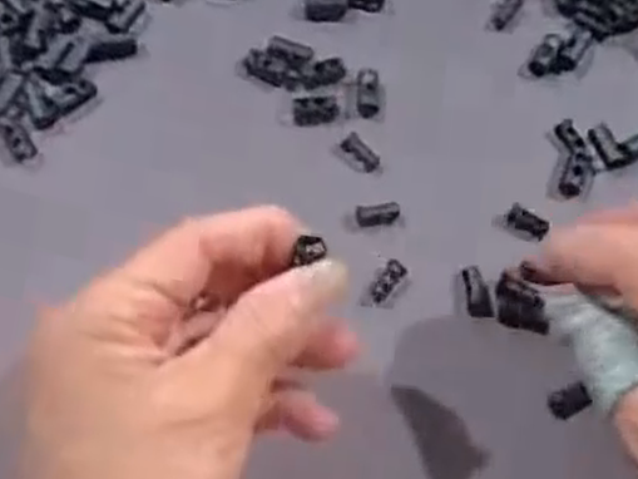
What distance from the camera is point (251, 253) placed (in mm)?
278

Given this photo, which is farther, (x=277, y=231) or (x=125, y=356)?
(x=277, y=231)

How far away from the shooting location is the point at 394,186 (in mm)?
382

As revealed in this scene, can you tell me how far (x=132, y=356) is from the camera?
0.249m

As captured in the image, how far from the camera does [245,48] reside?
1.346 feet

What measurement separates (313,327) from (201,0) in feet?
0.643

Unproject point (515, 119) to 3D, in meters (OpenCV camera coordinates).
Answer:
(0.081, -0.049, 0.398)

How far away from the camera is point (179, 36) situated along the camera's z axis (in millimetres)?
411

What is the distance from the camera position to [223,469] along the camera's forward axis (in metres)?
0.245

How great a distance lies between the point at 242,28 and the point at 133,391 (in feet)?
0.703

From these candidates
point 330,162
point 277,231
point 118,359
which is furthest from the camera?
point 330,162

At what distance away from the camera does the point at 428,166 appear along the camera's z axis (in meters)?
0.387

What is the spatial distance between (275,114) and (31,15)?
111 mm

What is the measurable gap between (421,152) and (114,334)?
0.586 ft

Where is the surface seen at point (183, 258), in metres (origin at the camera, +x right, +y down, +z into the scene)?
(-0.037, 0.005, 0.267)

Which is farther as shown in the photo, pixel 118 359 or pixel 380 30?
pixel 380 30

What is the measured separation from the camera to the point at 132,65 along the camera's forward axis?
1.327ft

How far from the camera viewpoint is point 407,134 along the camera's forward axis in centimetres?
39.3

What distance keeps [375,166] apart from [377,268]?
0.144ft

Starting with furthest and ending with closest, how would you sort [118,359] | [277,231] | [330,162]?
[330,162] → [277,231] → [118,359]

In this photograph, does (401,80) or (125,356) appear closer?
(125,356)

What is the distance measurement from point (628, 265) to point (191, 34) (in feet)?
0.703

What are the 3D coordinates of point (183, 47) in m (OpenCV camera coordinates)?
(-0.057, -0.081, 0.409)
